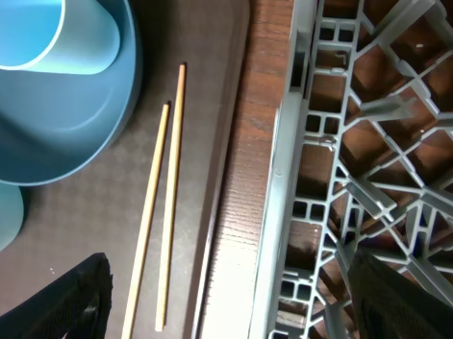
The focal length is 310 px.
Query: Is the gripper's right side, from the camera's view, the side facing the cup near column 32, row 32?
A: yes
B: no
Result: B: no
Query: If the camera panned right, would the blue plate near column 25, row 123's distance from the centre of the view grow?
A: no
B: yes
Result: B: yes
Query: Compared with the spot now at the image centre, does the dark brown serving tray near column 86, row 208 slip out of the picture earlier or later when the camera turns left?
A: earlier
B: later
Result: B: later
